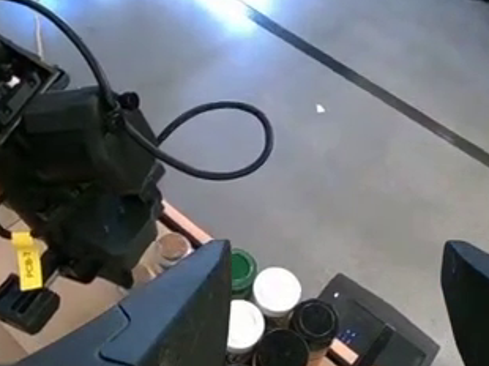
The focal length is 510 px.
**Question:** Determine the physical width of the small jar near (x=276, y=284). Give it in centimeters. Round it. Reply in plain English.
**Answer:** Looks like 4 cm.

